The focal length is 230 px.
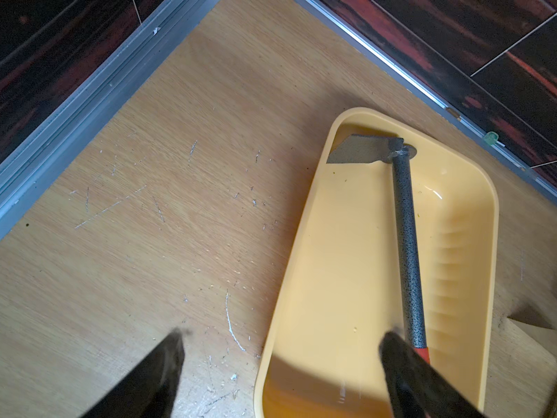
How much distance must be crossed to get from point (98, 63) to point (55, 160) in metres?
0.149

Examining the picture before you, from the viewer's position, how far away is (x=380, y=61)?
41.4 cm

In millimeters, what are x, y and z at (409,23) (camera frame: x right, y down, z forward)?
(203, -270, 368)

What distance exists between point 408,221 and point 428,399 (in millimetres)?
267

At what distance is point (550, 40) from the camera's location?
29.8cm

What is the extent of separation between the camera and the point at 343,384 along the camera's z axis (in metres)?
0.288

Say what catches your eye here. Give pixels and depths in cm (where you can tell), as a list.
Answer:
- yellow storage box [298,239]
- small hoe [405,235]: 29.6 cm

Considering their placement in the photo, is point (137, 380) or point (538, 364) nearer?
point (137, 380)

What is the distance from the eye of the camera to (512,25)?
12.03 inches

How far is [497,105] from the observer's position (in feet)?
1.302

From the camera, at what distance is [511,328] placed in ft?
1.201

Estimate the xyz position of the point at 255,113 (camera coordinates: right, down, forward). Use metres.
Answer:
(-0.032, -0.128, 0.336)

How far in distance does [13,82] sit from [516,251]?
739mm

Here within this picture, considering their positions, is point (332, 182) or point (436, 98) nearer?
point (332, 182)

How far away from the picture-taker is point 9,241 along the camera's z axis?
0.799 ft

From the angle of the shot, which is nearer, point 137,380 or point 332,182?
point 137,380

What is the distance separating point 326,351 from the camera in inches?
11.43

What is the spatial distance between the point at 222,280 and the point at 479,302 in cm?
31.4
